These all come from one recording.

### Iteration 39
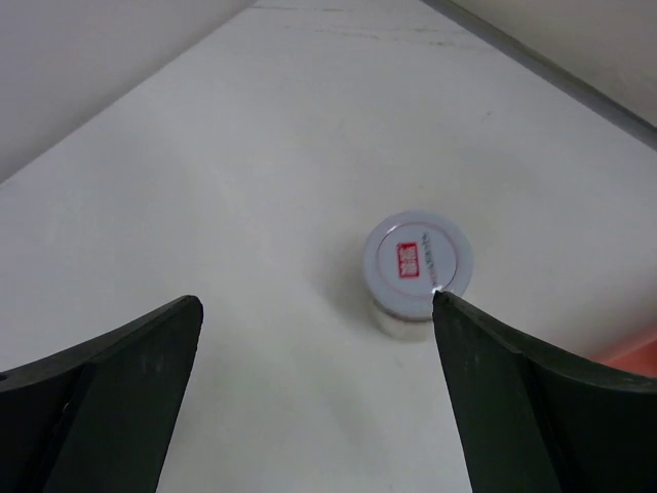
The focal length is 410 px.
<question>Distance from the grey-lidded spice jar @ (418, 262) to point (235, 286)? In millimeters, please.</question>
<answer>171 millimetres</answer>

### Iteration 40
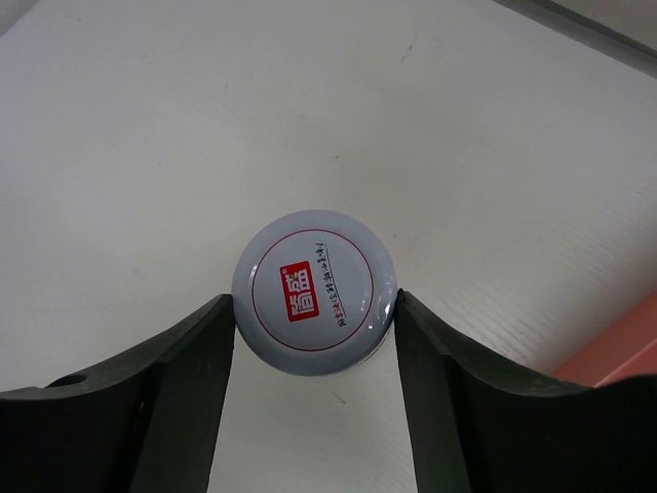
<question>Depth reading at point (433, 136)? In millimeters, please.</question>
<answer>254 millimetres</answer>
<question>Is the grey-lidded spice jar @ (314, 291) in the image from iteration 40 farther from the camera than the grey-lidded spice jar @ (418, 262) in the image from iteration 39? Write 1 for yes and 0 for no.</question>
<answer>0</answer>

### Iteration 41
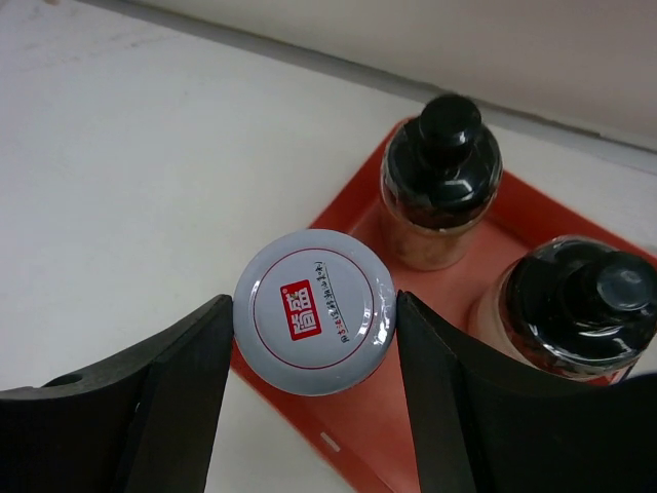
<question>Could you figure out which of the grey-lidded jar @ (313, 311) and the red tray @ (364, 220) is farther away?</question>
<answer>the red tray</answer>
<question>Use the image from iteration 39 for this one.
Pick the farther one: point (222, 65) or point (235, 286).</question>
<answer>point (222, 65)</answer>
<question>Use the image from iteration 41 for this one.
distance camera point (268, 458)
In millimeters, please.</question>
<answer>270 millimetres</answer>

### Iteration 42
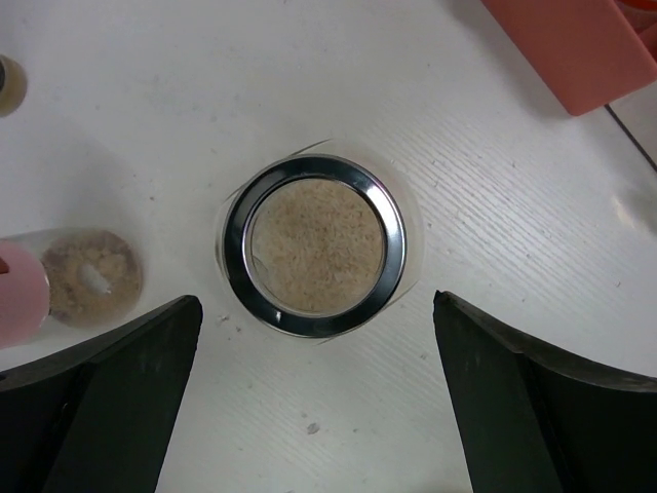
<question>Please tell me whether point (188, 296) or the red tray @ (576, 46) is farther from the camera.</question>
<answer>the red tray @ (576, 46)</answer>
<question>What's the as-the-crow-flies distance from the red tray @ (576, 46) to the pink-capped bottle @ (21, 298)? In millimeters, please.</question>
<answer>287 millimetres</answer>
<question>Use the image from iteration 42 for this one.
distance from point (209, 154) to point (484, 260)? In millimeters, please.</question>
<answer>182 millimetres</answer>
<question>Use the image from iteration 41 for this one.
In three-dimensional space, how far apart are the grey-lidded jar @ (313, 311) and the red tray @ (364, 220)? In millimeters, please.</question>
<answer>175 millimetres</answer>
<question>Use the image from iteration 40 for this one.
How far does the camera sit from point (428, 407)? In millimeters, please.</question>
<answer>100 millimetres</answer>
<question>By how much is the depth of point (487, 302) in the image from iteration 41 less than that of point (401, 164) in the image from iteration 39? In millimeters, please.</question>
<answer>141 millimetres</answer>
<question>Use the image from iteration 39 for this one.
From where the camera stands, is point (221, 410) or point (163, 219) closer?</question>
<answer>point (221, 410)</answer>
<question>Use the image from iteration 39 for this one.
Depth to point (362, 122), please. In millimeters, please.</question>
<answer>375 millimetres</answer>
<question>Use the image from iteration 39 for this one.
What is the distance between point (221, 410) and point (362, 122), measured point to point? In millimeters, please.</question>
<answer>272 millimetres</answer>
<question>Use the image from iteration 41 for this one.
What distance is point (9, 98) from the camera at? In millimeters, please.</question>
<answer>415 millimetres</answer>
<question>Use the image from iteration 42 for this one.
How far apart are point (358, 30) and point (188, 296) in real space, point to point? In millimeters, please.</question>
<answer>196 millimetres</answer>
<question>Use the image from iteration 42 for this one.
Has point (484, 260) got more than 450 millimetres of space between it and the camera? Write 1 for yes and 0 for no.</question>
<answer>0</answer>
